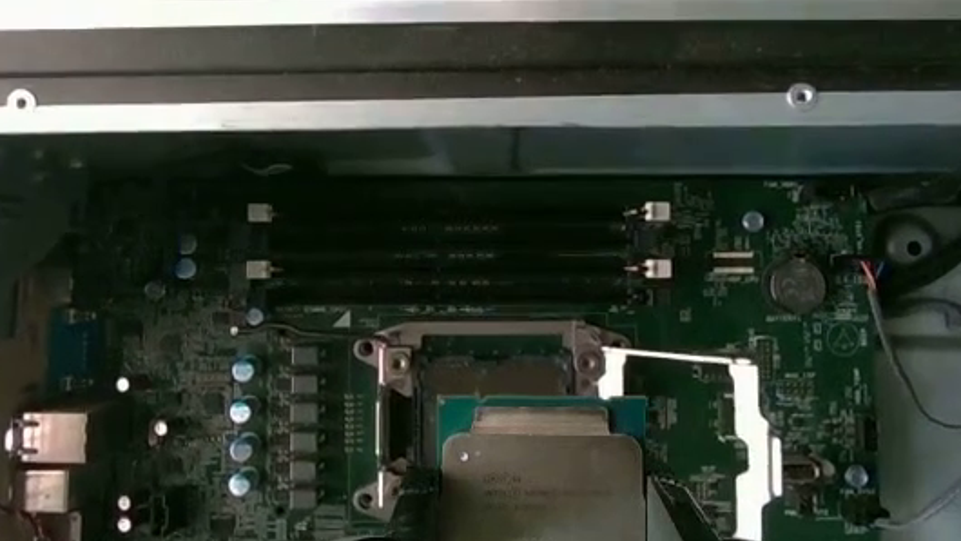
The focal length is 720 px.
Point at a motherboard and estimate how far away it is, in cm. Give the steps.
Pixel: (276, 340)
Edges: (45, 400), (871, 362)
Apparent size = sqrt((871 - 45)^2 + (400 - 362)^2) = 827 px
Physical size ≈ 30.2 cm
Distance = focal length * physical size / apparent size = 720 * 30.2 / 827 = 26.3 cm
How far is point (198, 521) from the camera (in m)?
0.265
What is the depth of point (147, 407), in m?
0.268
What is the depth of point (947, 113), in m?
0.124
